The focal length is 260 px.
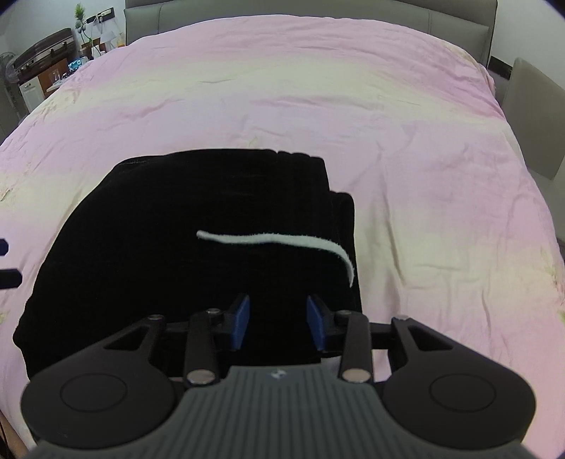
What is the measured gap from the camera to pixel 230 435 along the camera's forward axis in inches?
1.56

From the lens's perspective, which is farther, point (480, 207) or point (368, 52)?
point (368, 52)

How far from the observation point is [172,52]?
0.643 metres

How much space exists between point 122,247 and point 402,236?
29.0 cm

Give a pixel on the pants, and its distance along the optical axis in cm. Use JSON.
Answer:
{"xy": [177, 226], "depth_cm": 19.9}

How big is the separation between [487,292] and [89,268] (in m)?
0.414

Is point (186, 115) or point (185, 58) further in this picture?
point (185, 58)

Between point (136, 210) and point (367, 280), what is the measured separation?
233 mm

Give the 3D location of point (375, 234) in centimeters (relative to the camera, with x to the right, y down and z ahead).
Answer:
(10.7, -0.4, 28.8)

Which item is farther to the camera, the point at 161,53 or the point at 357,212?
the point at 161,53

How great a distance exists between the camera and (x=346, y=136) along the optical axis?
0.398 meters

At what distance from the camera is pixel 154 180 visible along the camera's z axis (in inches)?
8.81

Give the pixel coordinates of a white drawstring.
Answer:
[275, 240]

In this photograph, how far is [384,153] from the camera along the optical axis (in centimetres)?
37.1

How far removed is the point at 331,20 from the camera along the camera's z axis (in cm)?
64.4

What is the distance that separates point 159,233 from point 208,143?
249mm

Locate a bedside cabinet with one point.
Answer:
(31, 94)

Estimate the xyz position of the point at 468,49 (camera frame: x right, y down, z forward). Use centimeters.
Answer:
(79.6, -80.2, 68.0)

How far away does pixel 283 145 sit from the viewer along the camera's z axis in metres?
0.386

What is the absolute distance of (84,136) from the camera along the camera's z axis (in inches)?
17.98
